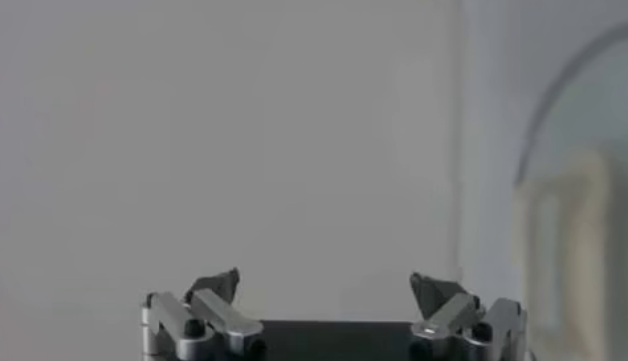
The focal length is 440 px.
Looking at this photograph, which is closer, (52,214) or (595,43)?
(595,43)

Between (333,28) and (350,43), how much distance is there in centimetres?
3.0

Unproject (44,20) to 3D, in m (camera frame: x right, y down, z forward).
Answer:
(-0.369, -0.218, 0.587)

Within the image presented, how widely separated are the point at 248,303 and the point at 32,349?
32.7 cm

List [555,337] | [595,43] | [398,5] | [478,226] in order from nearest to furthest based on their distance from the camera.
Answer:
[595,43], [555,337], [478,226], [398,5]

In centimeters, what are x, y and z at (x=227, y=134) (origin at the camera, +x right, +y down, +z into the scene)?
(-11.8, -6.2, 59.4)

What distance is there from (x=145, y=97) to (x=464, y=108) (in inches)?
16.35

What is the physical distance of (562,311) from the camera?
315mm

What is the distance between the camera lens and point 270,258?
604 mm

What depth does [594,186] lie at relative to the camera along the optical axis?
11.11 inches

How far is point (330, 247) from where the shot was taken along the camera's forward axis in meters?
0.600

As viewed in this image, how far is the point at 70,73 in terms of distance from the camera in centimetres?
59.5

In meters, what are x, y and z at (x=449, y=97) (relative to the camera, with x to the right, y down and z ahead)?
(0.168, -0.103, 0.543)

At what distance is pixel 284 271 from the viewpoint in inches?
23.79

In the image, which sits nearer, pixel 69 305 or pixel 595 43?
pixel 595 43

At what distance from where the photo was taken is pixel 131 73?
593 millimetres

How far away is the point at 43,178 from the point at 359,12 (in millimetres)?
494

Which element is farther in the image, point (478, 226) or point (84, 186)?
point (84, 186)

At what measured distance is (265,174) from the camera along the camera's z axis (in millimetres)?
596

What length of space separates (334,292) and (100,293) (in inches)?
13.12

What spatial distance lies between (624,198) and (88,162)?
608 millimetres

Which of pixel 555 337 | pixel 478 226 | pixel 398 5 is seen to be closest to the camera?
pixel 555 337

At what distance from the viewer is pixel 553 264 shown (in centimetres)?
32.7
